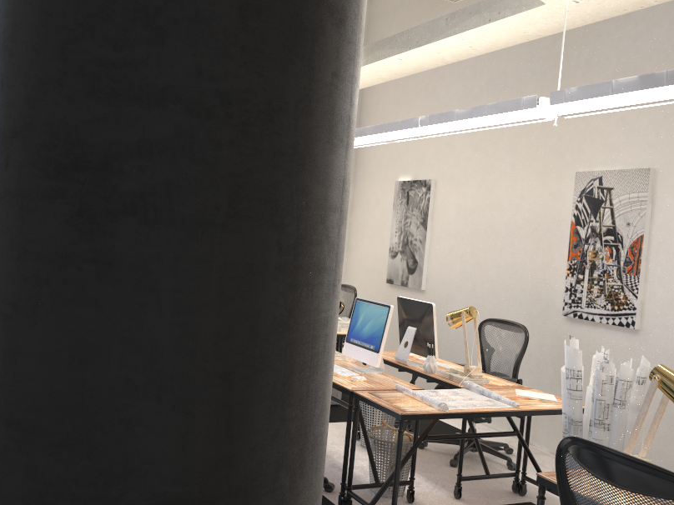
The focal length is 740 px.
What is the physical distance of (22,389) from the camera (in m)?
0.79

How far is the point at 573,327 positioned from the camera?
602 centimetres

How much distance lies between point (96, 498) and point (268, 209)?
0.36 metres

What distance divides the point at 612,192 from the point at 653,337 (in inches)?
45.0

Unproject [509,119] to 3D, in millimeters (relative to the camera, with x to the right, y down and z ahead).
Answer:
(1038, -802, 4467)

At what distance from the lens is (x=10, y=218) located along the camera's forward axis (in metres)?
0.80

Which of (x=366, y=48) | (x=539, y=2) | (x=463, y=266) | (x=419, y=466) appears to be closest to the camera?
(x=539, y=2)

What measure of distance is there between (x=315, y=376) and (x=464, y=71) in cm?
707

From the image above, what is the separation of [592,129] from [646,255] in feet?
3.84

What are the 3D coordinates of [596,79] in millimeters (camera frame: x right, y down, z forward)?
(2097, -1398, 5991)

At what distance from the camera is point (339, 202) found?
956 millimetres

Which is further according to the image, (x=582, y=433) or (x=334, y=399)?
(x=334, y=399)

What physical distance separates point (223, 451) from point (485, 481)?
475 centimetres

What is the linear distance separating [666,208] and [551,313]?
136 cm

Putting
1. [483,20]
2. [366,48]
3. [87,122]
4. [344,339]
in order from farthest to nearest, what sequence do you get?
[344,339] > [366,48] > [483,20] > [87,122]

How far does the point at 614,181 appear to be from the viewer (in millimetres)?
5696

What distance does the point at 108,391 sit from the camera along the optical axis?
2.57ft

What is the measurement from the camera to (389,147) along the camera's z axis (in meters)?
8.80

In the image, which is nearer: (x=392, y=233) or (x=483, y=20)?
(x=483, y=20)

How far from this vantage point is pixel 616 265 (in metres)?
5.62

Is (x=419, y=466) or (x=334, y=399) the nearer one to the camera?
(x=334, y=399)

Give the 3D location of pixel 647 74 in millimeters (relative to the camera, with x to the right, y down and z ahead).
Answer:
(1465, -840, 3503)

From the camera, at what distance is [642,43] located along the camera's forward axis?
5611 mm
